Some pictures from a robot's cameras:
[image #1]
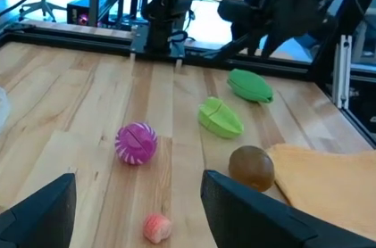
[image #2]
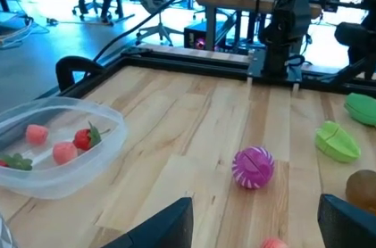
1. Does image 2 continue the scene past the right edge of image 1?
no
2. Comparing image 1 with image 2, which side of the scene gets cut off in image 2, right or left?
right
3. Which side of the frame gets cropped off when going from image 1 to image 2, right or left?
right
